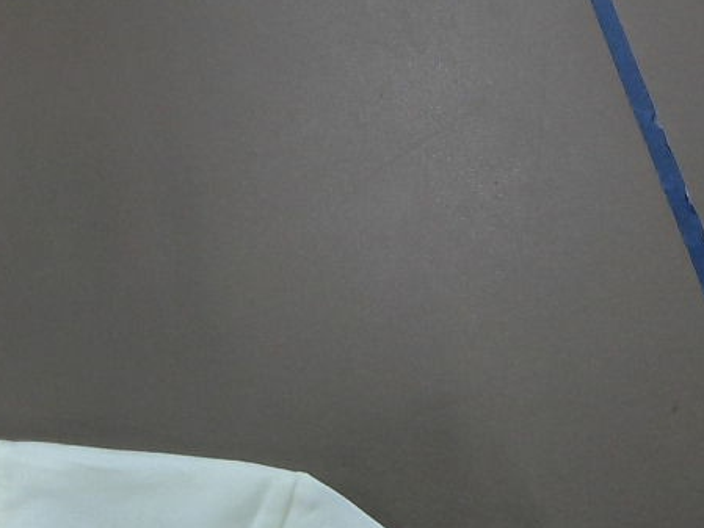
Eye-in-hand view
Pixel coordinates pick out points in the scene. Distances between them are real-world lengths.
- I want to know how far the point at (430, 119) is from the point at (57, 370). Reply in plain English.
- Close to 18.7 cm.
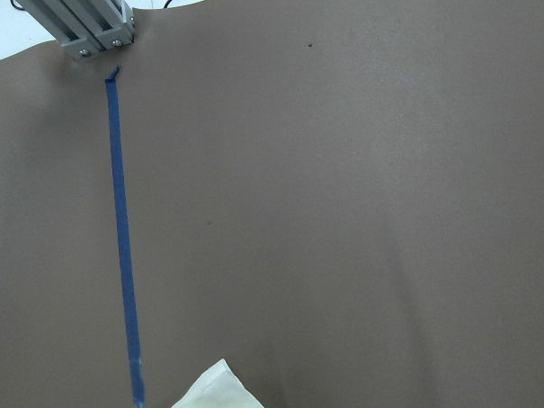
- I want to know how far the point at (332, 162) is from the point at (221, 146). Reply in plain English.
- Close to 9.4 cm.
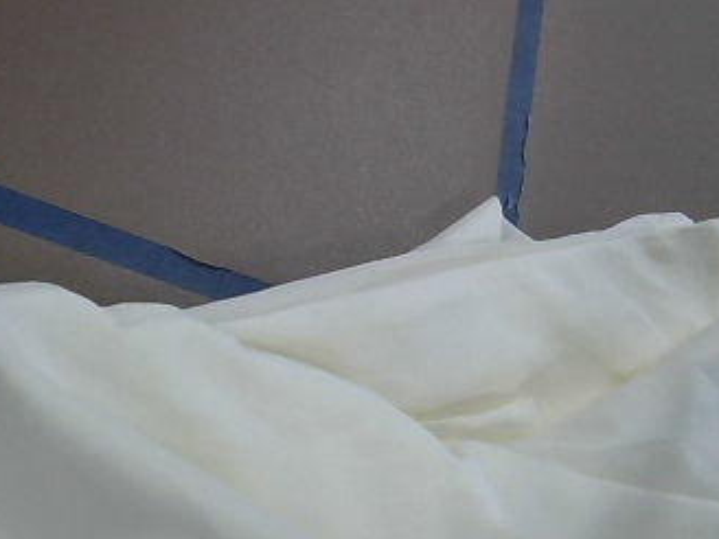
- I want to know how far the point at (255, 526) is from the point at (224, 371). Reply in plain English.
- Close to 5.1 cm.
